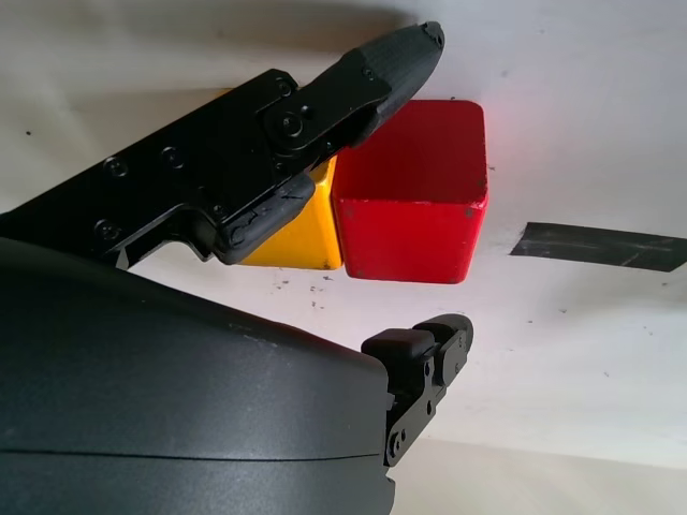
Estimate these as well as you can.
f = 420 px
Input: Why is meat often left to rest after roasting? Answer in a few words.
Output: To keep it juicy
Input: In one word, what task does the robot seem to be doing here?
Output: Grasping
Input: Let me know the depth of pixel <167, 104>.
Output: It's about 0.17 meters away.
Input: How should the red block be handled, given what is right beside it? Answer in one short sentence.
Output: Hold it by two free opposite sides and lift straight up so it doesn't knock the yellow block next to it.
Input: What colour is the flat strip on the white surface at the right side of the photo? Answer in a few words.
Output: Black or dark grey
